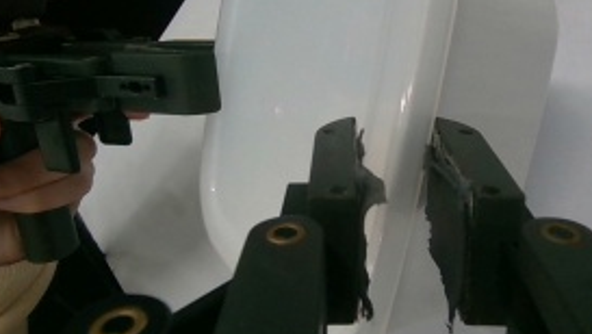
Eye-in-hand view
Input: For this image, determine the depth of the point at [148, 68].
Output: 18.1 centimetres, roughly.
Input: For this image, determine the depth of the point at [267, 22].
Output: 16.5 centimetres, roughly.
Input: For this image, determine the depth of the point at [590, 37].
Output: 16.2 centimetres, roughly.
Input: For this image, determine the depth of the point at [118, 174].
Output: 42.7 centimetres, roughly.
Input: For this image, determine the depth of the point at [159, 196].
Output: 35.5 centimetres, roughly.
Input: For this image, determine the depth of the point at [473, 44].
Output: 10.3 centimetres, roughly.
